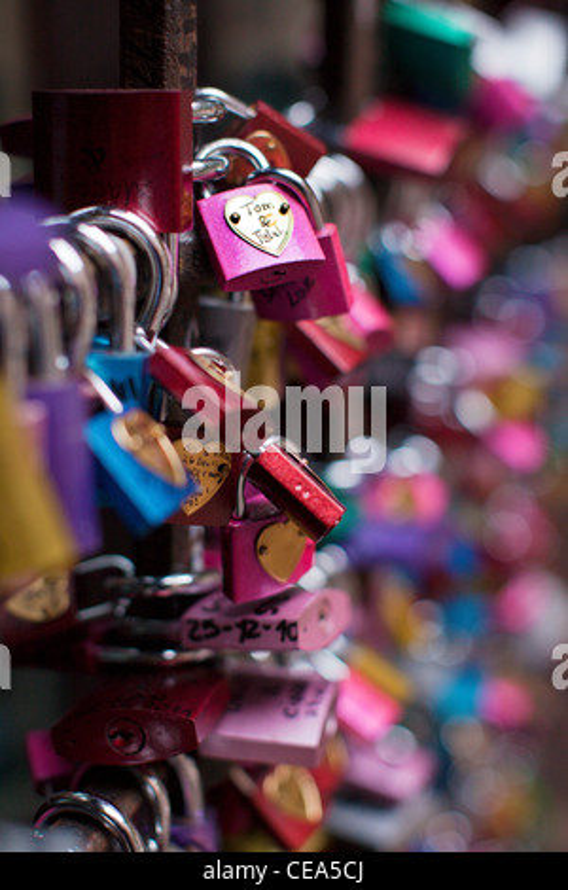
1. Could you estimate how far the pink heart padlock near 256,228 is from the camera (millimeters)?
331 mm
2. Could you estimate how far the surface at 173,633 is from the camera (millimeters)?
373 mm
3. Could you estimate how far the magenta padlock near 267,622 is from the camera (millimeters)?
360 mm
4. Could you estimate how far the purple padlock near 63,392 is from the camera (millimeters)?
265 mm
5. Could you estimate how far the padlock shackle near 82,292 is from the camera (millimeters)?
279 mm
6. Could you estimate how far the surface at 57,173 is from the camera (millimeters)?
323 mm
